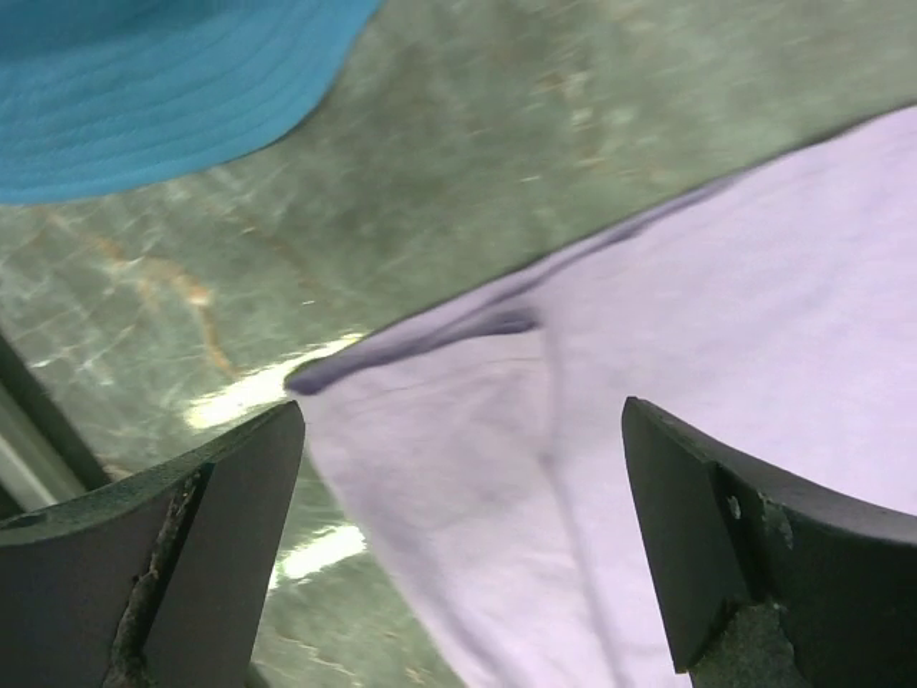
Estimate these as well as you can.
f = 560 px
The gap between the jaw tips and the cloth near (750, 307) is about 19.6 centimeters.
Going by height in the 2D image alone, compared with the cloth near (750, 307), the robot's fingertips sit lower.
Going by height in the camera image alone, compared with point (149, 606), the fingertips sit higher.
